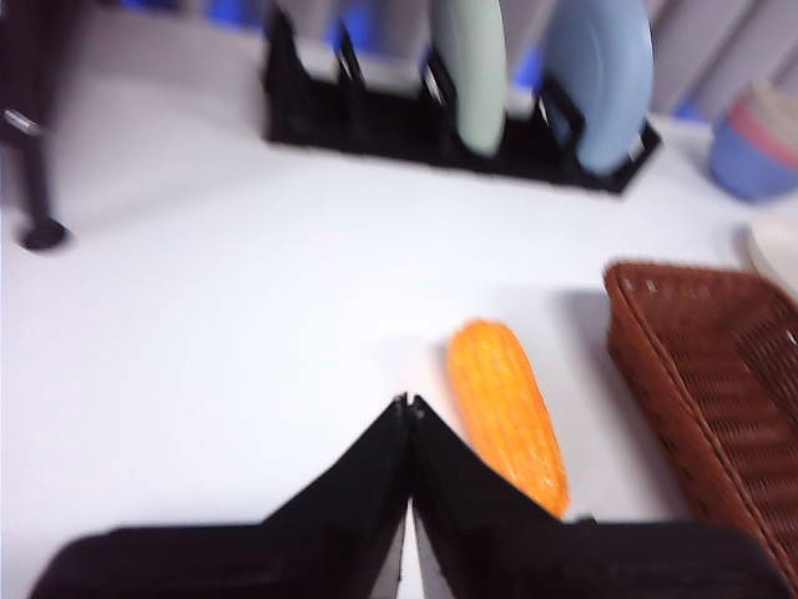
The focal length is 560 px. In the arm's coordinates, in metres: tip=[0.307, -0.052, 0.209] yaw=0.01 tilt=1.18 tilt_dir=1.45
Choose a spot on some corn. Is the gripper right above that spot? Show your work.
Corn: pixel (505, 413)
Spot straight below the gripper: below the image
Offset right in the image ≈ 0.104 m
Offset up in the image ≈ 0.113 m
Image right, in the arm's axes = (cos(yaw), sin(yaw)) = (cos(0.01), sin(0.01)) = (1.000, 0.010)
Image up, in the arm's axes = (-sin(yaw), cos(yaw)) = (-0.010, 1.000)
Move = offset right × image right + offset up × image up = 0.104 × (1.000, 0.010) + 0.113 × (-0.010, 1.000) = (0.103, 0.114) m
New position = tip + move = (0.307, -0.052) + (0.103, 0.114) = (0.410, 0.062) m
Distance to move = √(0.103² + 0.114²) = 0.154 m
Lined up (within 0.02 m)? 0.154 ≥ 0.02, so no
